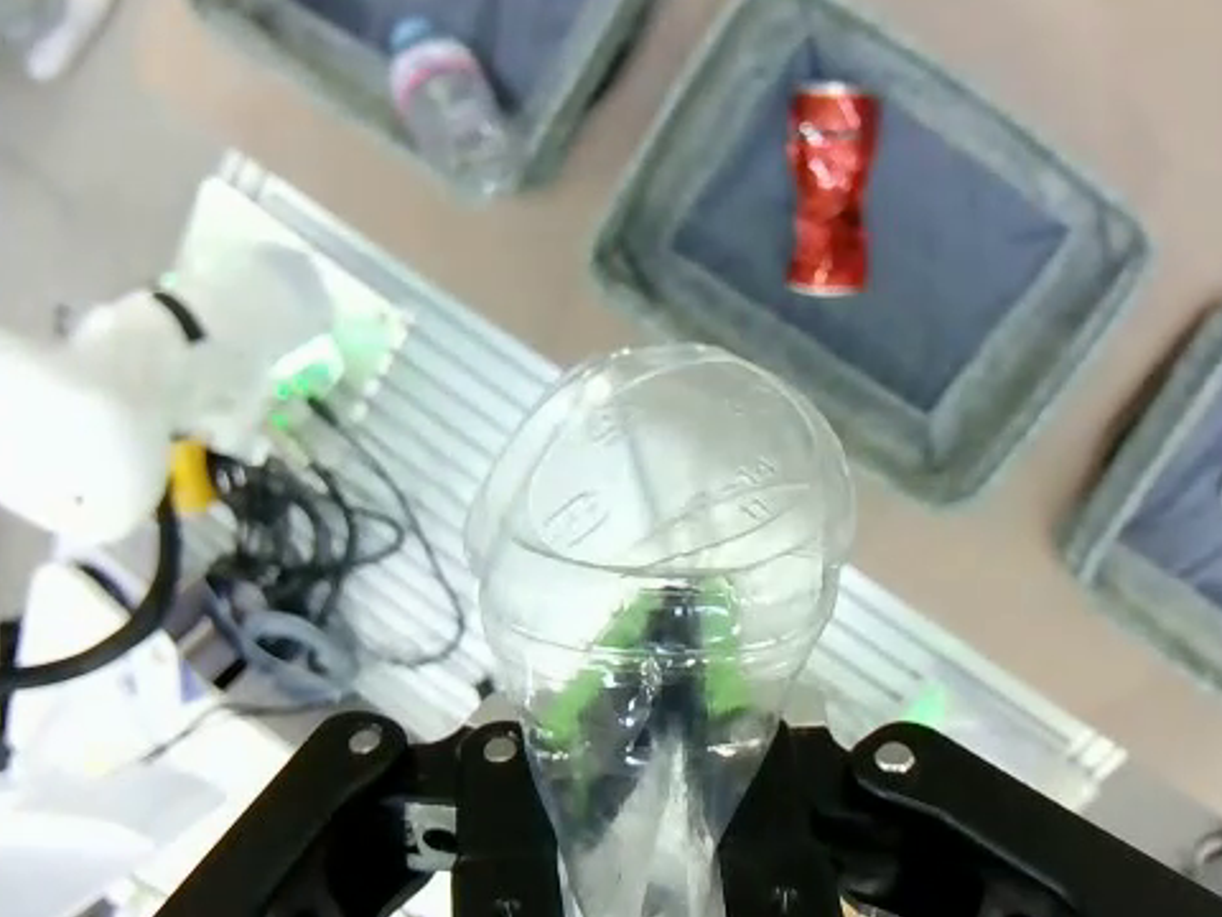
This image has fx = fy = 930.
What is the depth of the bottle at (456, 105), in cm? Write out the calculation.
Actual span ≈ 5.4 cm
Opposite edges: (409, 129), (491, 88)
Apparent span = √((491 − 409)² + (129 − 88)²) = 92 px
Depth = focal length × actual span ÷ apparent span = 930 × 5.4 ÷ 92 = 54.6 cm
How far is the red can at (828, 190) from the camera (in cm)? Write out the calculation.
Actual span ≈ 12.6 cm
Opposite edges: (820, 295), (838, 81)
Apparent span = √((838 − 820)² + (295 − 81)²) = 215 px
Depth = focal length × actual span ÷ apparent span = 930 × 12.6 ÷ 215 = 54.5 cm
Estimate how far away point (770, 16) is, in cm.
52.8
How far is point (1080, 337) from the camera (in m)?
0.506
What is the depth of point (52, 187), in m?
1.770
